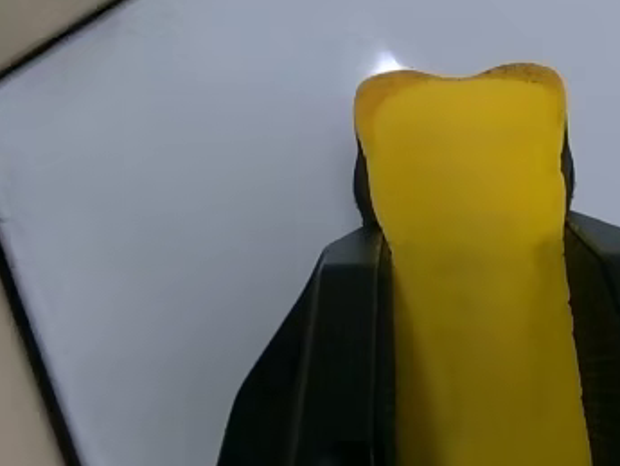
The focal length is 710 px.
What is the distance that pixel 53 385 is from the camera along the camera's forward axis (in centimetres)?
16.7

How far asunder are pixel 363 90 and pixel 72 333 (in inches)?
3.82

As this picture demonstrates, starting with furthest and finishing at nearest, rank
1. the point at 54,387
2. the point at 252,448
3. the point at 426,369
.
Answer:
the point at 54,387
the point at 426,369
the point at 252,448

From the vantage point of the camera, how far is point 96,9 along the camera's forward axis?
0.652 ft

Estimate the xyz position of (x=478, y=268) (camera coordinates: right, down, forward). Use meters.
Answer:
(0.023, 0.005, 0.094)

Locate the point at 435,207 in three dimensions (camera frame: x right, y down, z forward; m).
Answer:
(0.018, -0.004, 0.098)

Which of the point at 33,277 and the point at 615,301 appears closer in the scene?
the point at 615,301

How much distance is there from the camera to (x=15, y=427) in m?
0.165

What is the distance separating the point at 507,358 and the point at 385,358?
21 mm

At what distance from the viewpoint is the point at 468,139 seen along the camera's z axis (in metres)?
0.101

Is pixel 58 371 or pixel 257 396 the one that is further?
pixel 58 371

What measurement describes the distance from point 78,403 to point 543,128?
0.117 m

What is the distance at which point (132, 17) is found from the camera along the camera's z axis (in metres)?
0.194

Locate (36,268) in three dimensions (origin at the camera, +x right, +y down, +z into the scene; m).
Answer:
(-0.064, 0.008, 0.178)

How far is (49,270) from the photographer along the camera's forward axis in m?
0.177

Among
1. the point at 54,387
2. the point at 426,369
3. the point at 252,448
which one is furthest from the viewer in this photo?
the point at 54,387

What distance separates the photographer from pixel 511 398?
88mm

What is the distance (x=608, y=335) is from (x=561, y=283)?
1.7 centimetres

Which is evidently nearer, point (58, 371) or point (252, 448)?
point (252, 448)

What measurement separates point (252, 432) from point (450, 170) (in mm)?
50

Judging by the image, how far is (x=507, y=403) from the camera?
0.088m

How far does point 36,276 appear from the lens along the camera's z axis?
0.581 ft

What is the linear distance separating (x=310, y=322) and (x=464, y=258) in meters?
0.027
